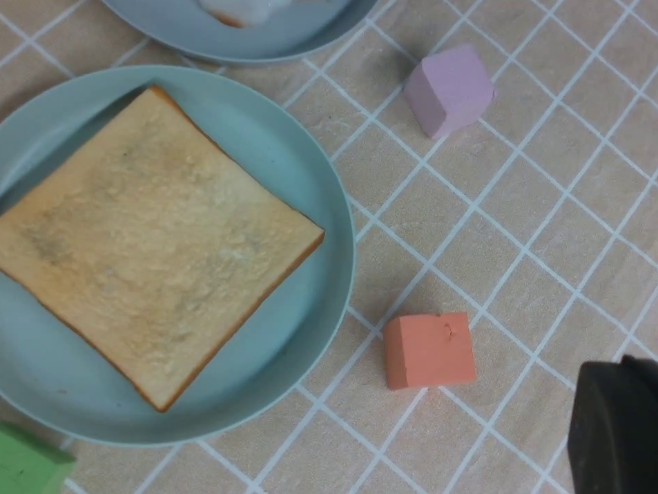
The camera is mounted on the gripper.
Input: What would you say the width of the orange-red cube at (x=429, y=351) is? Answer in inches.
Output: 1.8 inches
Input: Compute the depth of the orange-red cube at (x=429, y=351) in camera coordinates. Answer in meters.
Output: 0.302 meters
